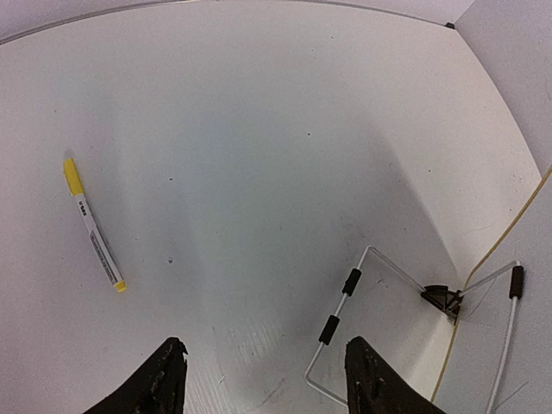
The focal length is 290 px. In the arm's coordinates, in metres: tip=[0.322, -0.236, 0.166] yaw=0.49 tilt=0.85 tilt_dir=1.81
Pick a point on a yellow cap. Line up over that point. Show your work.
Yellow cap: at (70, 168)
Going straight down, the gripper lands at: (218, 325)
Offset right in the image ≈ -0.162 m
Offset up in the image ≈ 0.135 m
Image right, in the arm's axes = (cos(yaw), sin(yaw)) = (cos(0.49), sin(0.49)) = (0.882, 0.471)
Image up, in the arm's axes = (-sin(yaw), cos(yaw)) = (-0.471, 0.882)
Move = offset right * image right + offset up * image up = -0.162 * (0.882, 0.471) + 0.135 * (-0.471, 0.882) = (-0.206, 0.043) m
Target = tip + move = (0.322, -0.236) + (-0.206, 0.043) = (0.116, -0.193) m
Distance to move = sqrt((-0.206)^2 + 0.043^2) = 0.210 m
Lined up to begin with (within 0.02 m)? 0.210 >= 0.02, so no
